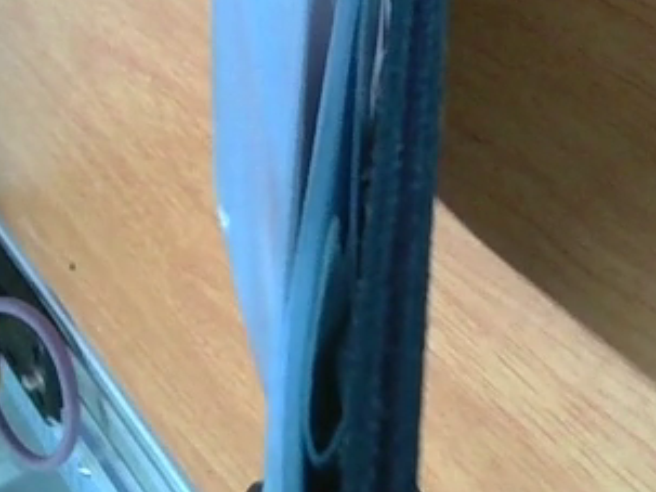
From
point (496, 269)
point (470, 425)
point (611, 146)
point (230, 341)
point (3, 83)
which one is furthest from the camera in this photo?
point (3, 83)

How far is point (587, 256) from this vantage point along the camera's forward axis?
0.448ft

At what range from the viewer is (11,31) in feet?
1.02

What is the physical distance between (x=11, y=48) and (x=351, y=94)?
0.28 meters

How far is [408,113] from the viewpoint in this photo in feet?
0.24

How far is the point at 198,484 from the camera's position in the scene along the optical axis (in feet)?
1.06

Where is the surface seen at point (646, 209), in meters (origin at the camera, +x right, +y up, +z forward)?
(0.047, 0.005, 0.125)

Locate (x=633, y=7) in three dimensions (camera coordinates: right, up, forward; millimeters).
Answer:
(42, 33, 115)

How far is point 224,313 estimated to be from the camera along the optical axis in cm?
25.1

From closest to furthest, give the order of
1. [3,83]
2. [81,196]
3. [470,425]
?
1. [470,425]
2. [81,196]
3. [3,83]

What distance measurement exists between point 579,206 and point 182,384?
194 mm

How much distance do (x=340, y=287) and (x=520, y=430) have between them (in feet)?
0.33

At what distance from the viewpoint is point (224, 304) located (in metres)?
0.25

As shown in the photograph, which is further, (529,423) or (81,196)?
(81,196)

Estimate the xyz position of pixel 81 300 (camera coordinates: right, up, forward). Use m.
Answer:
(-0.103, -0.022, 0.356)

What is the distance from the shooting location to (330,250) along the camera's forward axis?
76 millimetres

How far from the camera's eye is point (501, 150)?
14.3 cm

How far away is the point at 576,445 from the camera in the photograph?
153 mm

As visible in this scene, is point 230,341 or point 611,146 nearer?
point 611,146

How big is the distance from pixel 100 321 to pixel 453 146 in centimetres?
22.9

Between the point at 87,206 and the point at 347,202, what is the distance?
0.25 m

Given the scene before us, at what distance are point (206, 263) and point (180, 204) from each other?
0.02m
